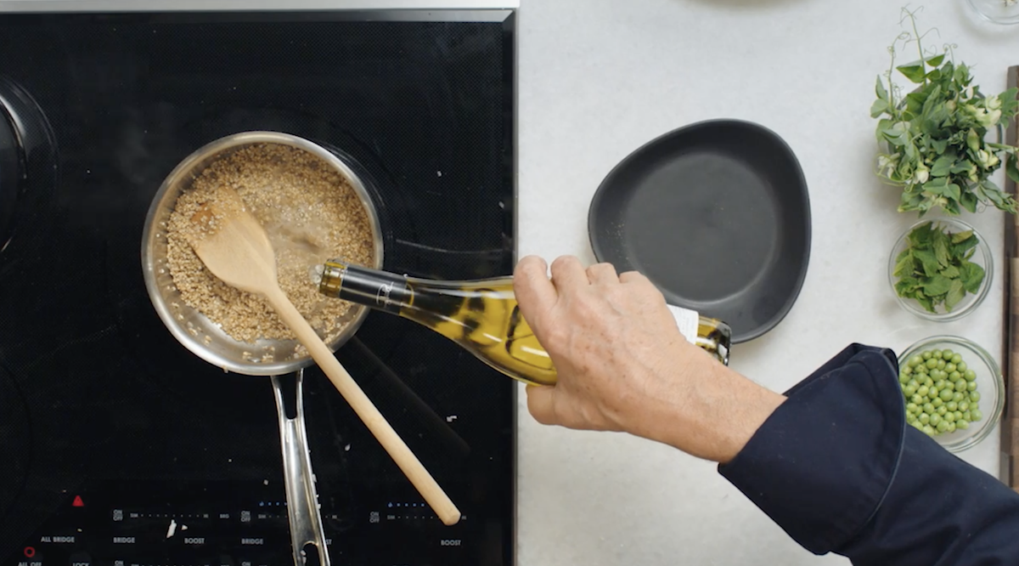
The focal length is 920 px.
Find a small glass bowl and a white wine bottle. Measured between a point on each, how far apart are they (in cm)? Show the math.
Small glass bowl: at (983, 387), depth ≈ 73.7 cm
White wine bottle: at (481, 317), depth ≈ 67.0 cm
Difference in the image plane ≈ 40.4 cm
Depth difference = 73.7 - 67.0 = 6.7 cm
Distance = √(difference in the image plane² + depth difference²) = √(40.4² + 6.7²) = 41.0 cm
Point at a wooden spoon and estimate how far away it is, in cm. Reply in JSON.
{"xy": [256, 275], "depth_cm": 66.9}
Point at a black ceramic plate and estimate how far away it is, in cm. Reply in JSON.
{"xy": [710, 223], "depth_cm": 73.6}
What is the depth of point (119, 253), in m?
0.71
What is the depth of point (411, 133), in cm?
71.3
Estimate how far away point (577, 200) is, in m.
0.74
